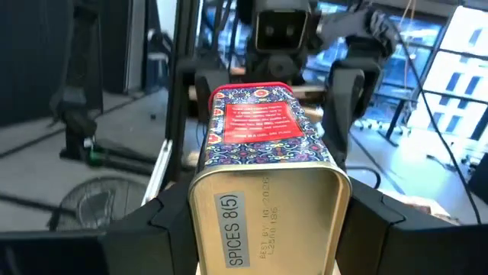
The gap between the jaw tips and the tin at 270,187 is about 1.4 inches.
